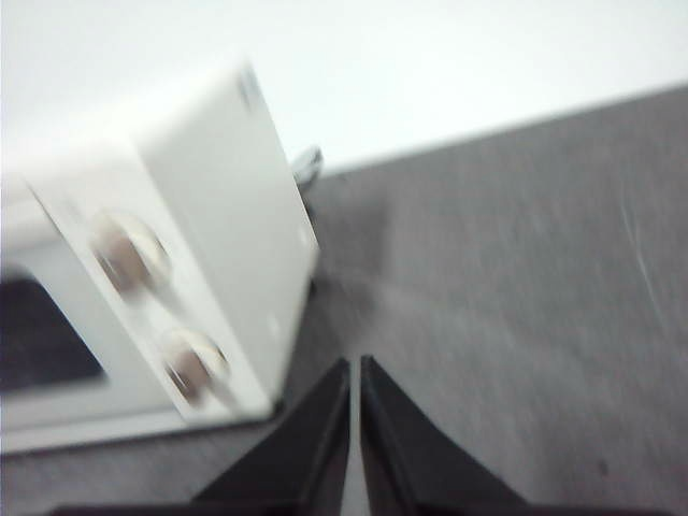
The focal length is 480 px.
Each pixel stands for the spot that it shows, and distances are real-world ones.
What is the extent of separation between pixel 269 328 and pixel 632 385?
0.225m

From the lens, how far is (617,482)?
0.241m

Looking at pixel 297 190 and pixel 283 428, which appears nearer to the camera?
pixel 283 428

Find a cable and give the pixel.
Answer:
[307,163]

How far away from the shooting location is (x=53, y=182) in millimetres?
245

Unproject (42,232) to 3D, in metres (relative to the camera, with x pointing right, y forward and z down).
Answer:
(-0.165, 0.260, -0.013)

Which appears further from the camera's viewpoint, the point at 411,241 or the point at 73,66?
the point at 73,66

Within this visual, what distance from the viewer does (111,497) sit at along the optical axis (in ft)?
1.057

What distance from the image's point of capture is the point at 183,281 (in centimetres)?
26.6

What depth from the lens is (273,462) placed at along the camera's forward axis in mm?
76

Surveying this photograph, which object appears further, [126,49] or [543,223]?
[126,49]

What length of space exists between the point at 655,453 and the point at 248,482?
0.834 feet

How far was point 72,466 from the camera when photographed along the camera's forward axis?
35.8 cm

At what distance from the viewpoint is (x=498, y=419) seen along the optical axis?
0.291m

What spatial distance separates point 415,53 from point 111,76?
43.3 centimetres

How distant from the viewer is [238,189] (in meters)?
0.320

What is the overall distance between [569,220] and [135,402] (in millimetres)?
393

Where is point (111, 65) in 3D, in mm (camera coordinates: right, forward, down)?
(-342, 690, -272)
